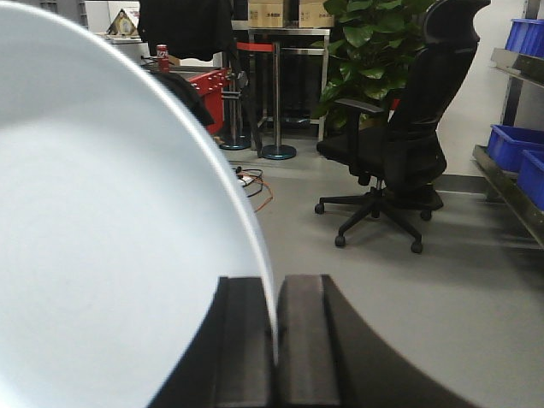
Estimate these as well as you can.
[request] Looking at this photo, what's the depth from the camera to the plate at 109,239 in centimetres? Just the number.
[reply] 15
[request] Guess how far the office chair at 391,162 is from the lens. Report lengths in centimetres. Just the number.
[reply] 199
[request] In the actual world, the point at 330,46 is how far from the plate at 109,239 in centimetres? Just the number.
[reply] 328
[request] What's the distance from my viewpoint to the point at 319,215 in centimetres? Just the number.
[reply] 253
